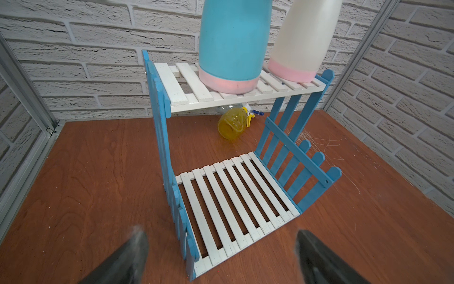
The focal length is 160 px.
Q1. Tell me which of the yellow container at (232, 122) and the shelf rack at (169, 99) is more distant from the lens.
A1. the yellow container

Q2. Let me know whether the yellow container at (232, 122) exceeds 75 mm in width. Answer yes or no.
A2. yes

Q3. Find the distance between the light-blue container at (235, 21) and the camera.
A3. roughly 154 mm

